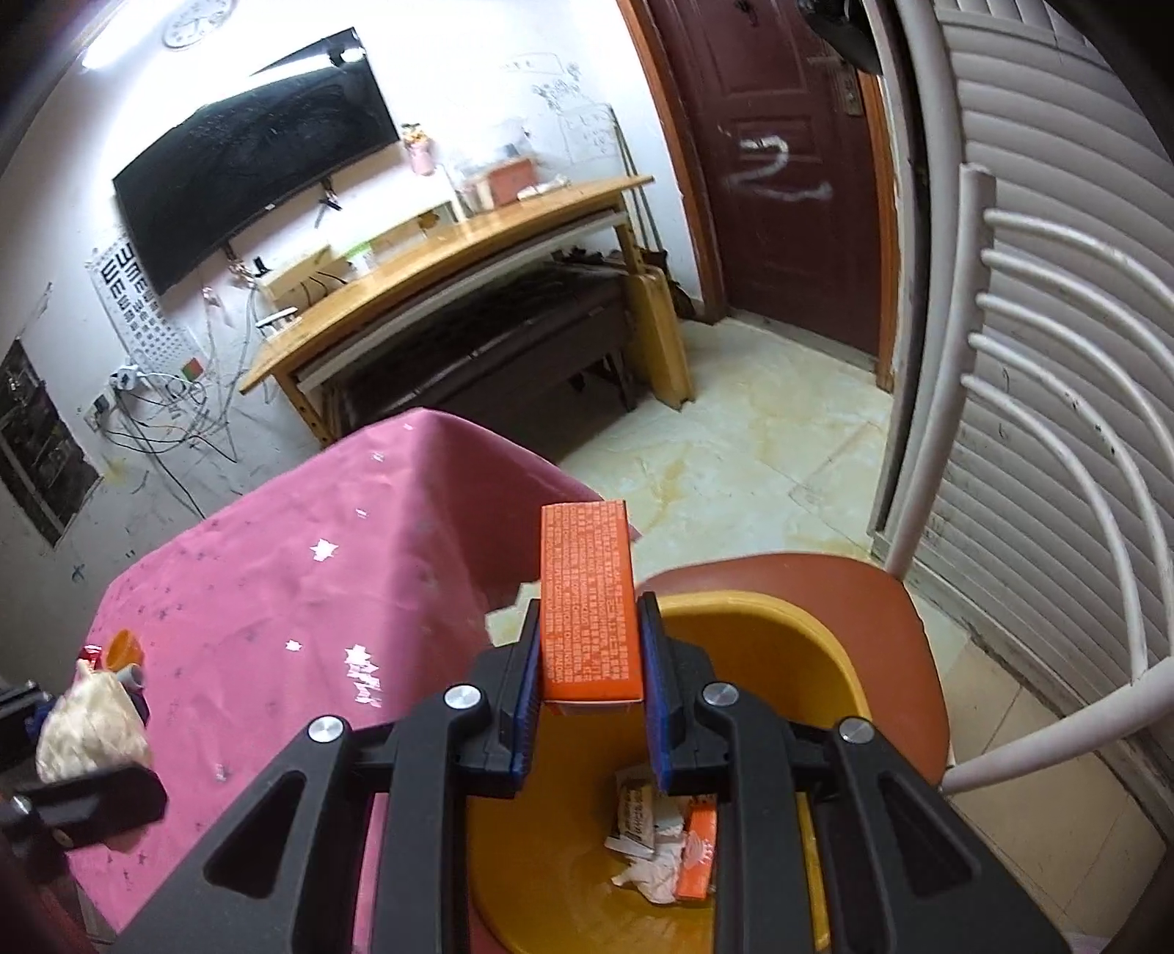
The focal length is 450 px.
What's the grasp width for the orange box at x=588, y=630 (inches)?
0.9 inches
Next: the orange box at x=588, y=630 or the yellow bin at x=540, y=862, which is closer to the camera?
the orange box
